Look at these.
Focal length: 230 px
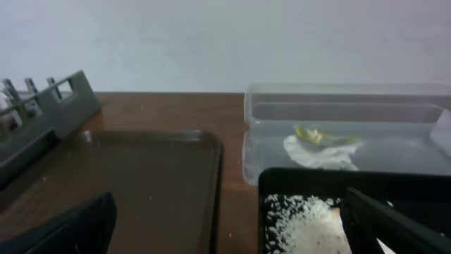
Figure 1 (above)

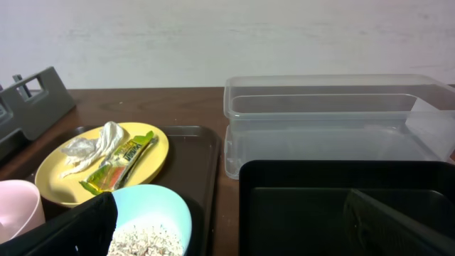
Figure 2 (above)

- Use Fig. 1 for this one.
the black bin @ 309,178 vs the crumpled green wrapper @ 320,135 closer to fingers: the black bin
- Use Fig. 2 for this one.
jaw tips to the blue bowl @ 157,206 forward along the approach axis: 4.8 in
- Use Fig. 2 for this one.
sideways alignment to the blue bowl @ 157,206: left 3.0 in
